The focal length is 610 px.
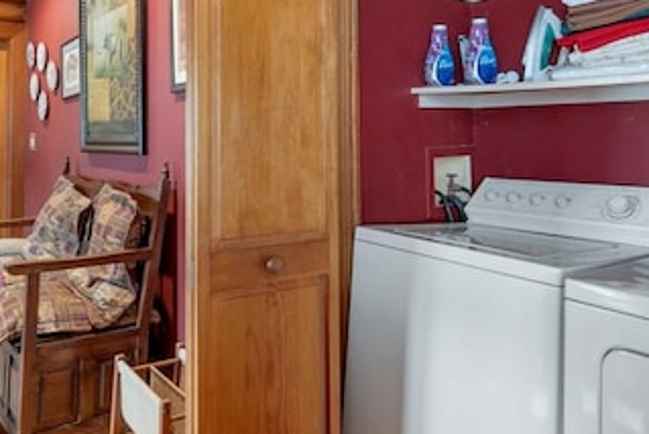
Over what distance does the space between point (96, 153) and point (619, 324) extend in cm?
301

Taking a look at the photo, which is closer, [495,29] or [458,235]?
[458,235]

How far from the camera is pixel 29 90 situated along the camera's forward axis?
15.3 ft

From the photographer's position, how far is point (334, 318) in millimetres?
1579

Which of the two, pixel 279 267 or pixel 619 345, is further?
pixel 279 267

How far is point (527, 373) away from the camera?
1.25m

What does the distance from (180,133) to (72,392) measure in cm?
111

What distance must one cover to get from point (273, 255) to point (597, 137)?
109 centimetres

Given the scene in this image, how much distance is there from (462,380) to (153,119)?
6.50ft

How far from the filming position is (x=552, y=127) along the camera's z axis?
76.9 inches

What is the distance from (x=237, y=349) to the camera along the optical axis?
1442mm

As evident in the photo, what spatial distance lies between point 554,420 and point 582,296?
26 cm

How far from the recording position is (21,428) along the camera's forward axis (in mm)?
2321

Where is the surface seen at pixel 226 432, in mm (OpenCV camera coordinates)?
(-222, 490, 1434)

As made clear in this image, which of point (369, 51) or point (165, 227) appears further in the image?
point (165, 227)

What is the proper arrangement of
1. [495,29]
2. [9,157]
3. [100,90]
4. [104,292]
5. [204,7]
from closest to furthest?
1. [204,7]
2. [495,29]
3. [104,292]
4. [100,90]
5. [9,157]

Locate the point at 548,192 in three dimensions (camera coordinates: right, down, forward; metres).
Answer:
(0.68, -0.08, 1.80)

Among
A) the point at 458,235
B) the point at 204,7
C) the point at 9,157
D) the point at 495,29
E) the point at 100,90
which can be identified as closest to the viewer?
the point at 204,7

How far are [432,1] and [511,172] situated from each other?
644 mm

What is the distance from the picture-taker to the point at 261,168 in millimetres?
1449

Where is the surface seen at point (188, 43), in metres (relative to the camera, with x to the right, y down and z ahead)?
(-0.31, -0.39, 1.36)

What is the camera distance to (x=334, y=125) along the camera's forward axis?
154 cm

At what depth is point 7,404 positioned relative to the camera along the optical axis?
2.53m
